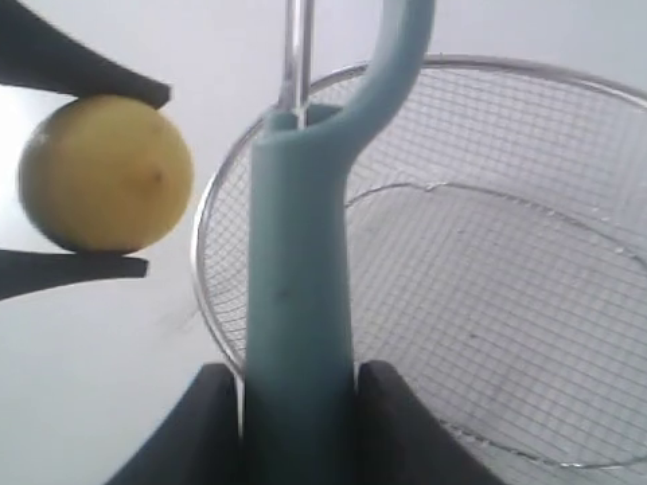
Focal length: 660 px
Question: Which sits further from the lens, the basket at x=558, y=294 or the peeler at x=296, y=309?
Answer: The basket

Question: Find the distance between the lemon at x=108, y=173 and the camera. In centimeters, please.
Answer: 20.7 cm

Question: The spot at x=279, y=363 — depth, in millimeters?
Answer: 104 mm

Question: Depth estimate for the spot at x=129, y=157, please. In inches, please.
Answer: 8.3 in

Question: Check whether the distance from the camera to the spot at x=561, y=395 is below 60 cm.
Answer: Yes

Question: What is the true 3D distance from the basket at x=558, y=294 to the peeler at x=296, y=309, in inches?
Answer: 11.1 in

